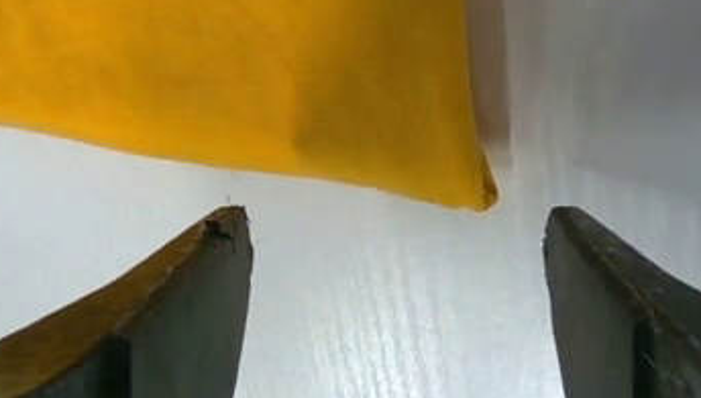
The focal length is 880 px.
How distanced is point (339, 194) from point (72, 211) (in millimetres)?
99

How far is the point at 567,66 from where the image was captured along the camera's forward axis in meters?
0.152

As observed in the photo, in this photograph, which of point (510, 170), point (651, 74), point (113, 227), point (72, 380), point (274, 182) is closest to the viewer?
point (72, 380)

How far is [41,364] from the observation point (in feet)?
0.278

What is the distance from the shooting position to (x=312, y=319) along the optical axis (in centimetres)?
22.5

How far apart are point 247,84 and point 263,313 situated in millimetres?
74

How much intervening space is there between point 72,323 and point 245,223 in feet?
0.188

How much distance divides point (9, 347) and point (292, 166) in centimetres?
10.1

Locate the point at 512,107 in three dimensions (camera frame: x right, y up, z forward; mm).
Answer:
(30, 17, 162)

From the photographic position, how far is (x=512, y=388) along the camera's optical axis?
0.199m

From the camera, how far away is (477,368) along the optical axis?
201 mm

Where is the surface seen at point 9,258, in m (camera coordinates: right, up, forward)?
(-0.110, -0.018, 0.292)

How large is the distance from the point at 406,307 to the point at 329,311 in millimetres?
24

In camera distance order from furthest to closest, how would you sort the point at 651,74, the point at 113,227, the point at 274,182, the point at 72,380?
the point at 113,227
the point at 274,182
the point at 651,74
the point at 72,380

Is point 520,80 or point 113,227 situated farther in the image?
point 113,227

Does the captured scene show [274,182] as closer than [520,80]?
No

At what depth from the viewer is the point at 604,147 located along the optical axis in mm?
156

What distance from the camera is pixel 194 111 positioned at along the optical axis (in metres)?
0.192

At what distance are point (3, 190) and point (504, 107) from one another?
176mm

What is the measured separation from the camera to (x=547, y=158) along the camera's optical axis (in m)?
0.164

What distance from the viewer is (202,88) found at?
0.188 m

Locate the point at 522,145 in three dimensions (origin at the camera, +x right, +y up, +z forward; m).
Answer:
(0.032, 0.010, 0.165)
